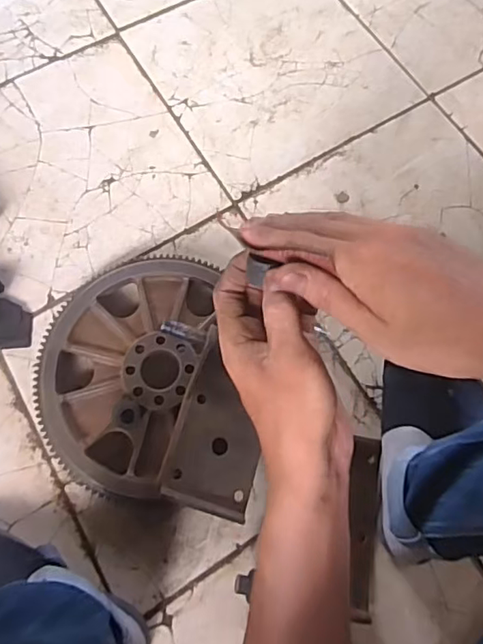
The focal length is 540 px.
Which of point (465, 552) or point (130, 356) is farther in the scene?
point (130, 356)

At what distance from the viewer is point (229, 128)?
864 mm

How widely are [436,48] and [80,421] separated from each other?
86.6cm

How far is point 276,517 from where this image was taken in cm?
32.2

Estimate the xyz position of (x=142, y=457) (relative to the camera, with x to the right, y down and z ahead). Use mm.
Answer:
(-125, 159, 700)

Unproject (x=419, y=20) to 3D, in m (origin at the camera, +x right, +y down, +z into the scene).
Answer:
(0.333, -0.571, 0.944)

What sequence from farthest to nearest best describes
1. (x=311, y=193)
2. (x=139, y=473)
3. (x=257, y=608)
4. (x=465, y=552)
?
(x=311, y=193)
(x=139, y=473)
(x=465, y=552)
(x=257, y=608)

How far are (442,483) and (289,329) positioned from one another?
0.352 meters

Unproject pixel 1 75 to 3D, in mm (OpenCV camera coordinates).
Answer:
(-423, -436, 878)

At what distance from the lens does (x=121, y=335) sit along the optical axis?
74.2 centimetres

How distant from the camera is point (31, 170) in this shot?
32.84 inches

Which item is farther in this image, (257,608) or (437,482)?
(437,482)

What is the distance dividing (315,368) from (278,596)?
5.03 inches

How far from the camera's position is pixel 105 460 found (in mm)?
741

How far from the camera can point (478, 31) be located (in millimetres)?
942

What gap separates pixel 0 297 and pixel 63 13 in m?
0.547

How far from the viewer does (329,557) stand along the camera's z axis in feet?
1.075

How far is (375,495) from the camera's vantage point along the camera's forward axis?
733 millimetres

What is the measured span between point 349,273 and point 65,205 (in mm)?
661

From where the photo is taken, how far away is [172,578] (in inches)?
27.64

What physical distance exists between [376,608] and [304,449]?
19.51 inches

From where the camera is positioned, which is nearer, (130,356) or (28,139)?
(130,356)

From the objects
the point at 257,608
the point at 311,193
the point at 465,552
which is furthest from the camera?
the point at 311,193
